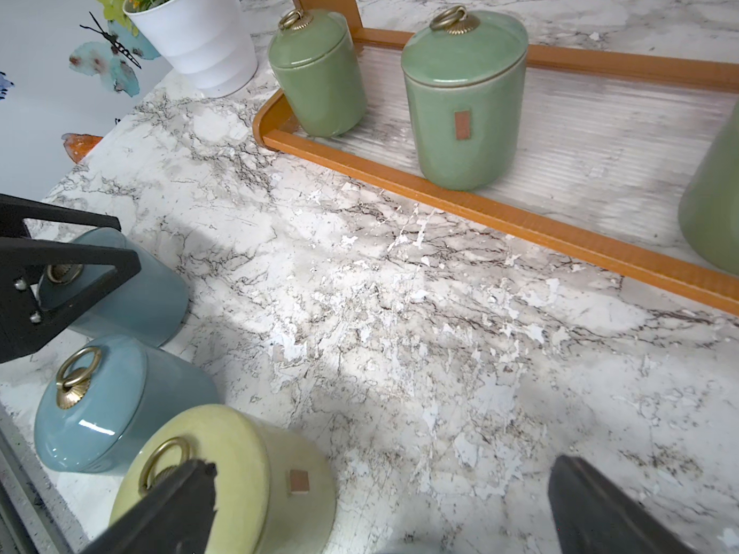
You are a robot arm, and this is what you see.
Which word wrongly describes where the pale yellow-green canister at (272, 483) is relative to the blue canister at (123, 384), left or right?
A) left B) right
A
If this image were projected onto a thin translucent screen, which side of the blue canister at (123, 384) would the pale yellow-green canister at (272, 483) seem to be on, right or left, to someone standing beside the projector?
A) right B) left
A
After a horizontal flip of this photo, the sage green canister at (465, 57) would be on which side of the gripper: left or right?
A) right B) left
B
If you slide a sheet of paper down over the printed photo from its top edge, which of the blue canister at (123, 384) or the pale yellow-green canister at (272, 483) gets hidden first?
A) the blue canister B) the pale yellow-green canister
A
